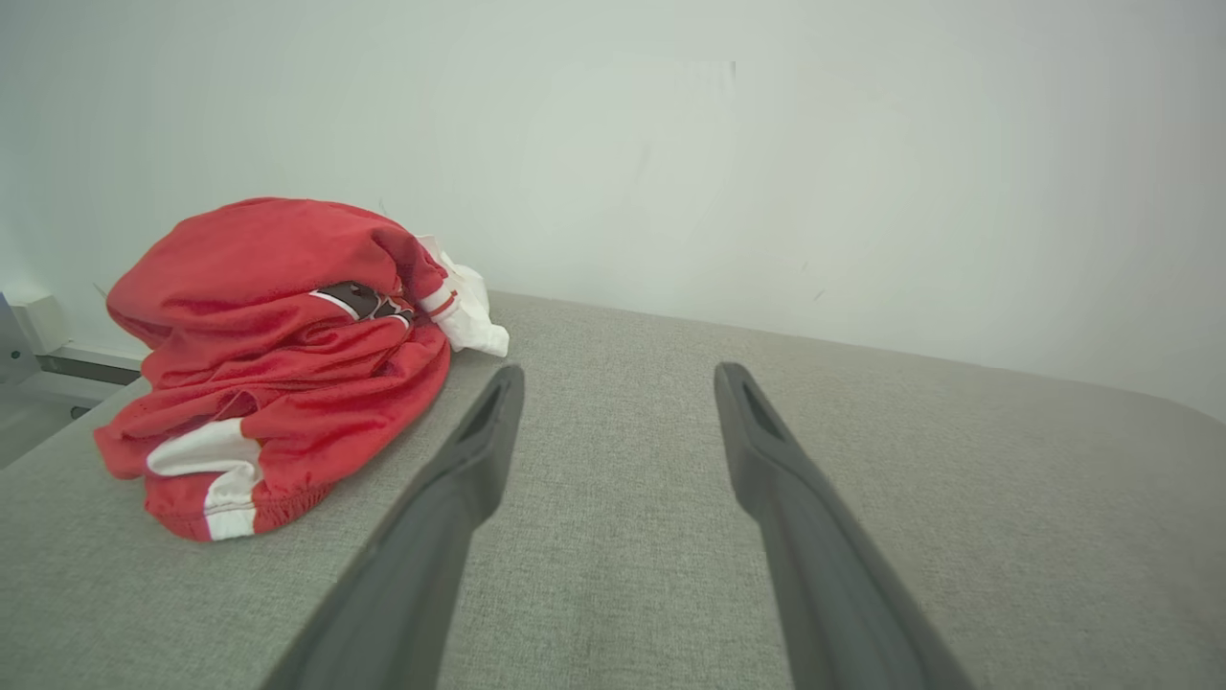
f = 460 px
how wide the red garment is?
Answer:
17.7 centimetres
Camera-to-red garment range?
Answer:
22.4 centimetres
